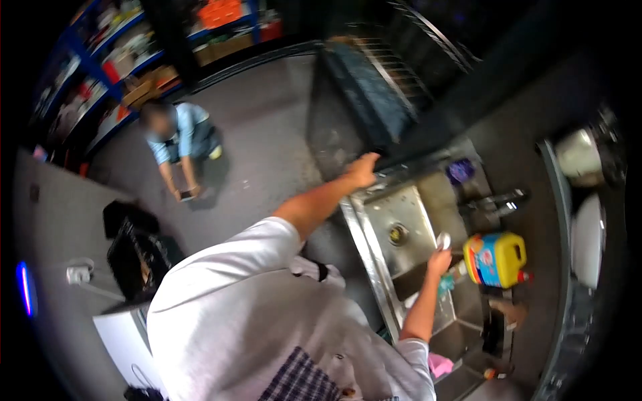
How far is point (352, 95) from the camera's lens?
61.2 centimetres

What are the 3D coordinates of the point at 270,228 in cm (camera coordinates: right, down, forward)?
(-8.3, 3.7, 28.7)

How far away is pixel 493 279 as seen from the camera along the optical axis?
544 millimetres

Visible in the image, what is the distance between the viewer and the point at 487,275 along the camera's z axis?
0.57 metres

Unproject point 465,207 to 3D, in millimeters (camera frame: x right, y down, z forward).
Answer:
(589, 18, 737)

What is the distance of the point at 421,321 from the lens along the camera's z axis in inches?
16.16

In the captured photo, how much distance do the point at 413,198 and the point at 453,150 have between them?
357 mm

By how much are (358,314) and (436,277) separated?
254 millimetres

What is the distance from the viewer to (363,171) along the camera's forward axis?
0.55m

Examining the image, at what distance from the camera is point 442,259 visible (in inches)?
21.39

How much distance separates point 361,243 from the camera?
663mm

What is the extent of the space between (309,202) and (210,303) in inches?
10.26

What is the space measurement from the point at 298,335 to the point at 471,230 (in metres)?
0.85

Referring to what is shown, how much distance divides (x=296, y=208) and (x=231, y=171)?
1.16m

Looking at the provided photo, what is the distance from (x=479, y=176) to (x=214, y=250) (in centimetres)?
88.1

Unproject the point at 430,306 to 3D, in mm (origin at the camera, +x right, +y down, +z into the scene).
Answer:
(274, 275, 447)

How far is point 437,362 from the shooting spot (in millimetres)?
632

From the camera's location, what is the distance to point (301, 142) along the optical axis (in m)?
1.60
